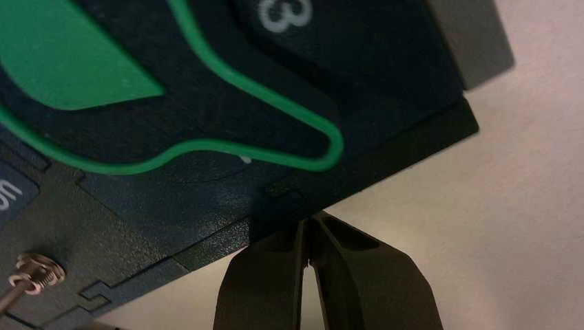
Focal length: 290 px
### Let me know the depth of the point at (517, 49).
It's roughly 13.4 centimetres from the lens.

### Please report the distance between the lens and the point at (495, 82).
14.3 centimetres, roughly.

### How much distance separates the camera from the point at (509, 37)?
It's about 13.2 centimetres away.

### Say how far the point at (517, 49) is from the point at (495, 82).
Roughly 1.6 centimetres.

